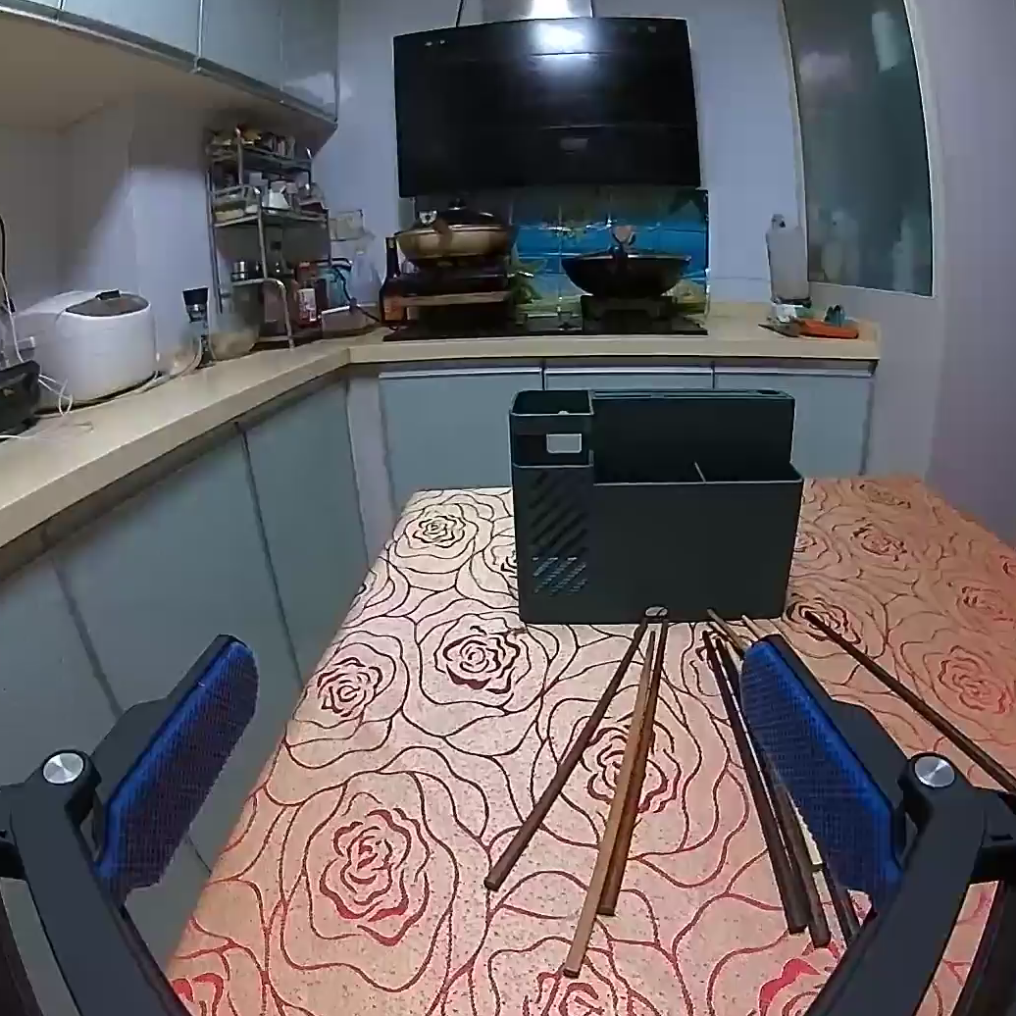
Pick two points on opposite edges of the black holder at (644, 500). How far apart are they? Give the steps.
Physical span ≈ 15.7 cm
Edges: (656, 392), (656, 604)
Apparent span = 604 - 392 = 212 px
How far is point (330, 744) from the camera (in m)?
0.34
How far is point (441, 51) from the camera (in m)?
1.42
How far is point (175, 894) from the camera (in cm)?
61.5
